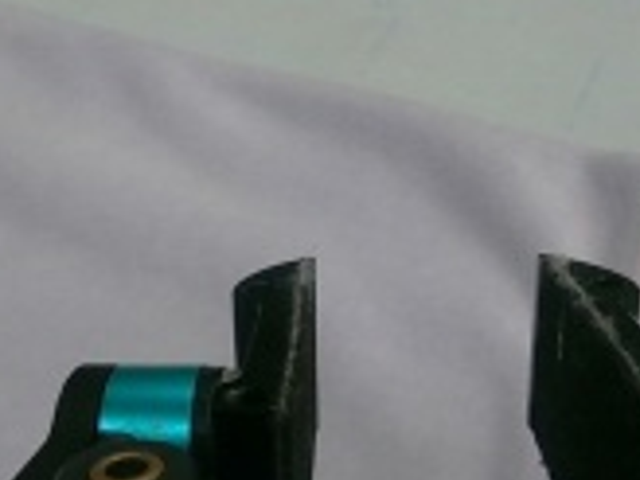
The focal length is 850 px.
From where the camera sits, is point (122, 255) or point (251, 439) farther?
point (122, 255)

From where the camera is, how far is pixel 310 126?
0.883 feet

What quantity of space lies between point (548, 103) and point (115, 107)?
140 mm

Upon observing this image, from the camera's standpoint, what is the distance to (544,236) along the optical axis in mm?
228

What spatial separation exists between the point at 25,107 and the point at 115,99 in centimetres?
3.1

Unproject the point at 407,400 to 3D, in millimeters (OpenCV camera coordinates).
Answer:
(21, 38, 198)

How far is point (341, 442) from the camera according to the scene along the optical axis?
0.192 meters

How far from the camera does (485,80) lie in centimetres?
27.4

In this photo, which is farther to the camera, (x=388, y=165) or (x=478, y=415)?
(x=388, y=165)

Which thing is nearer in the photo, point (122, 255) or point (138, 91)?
point (122, 255)

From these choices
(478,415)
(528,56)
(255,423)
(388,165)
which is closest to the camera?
(255,423)

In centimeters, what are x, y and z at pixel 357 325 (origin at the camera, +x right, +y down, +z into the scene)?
(1.0, 2.2, 21.4)

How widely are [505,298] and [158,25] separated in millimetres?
174

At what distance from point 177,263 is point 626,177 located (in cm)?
12.8

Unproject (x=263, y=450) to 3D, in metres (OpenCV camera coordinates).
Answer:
(-0.005, 0.018, 0.073)

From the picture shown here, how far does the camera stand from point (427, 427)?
0.631 feet

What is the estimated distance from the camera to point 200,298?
22.6 centimetres

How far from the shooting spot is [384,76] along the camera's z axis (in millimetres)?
281

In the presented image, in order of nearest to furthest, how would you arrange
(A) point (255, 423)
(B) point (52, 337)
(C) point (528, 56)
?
(A) point (255, 423)
(B) point (52, 337)
(C) point (528, 56)

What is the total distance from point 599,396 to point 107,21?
0.281 meters

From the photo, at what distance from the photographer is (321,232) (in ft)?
0.778

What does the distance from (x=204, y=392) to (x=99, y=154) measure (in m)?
0.203

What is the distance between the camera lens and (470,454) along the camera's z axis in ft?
0.611
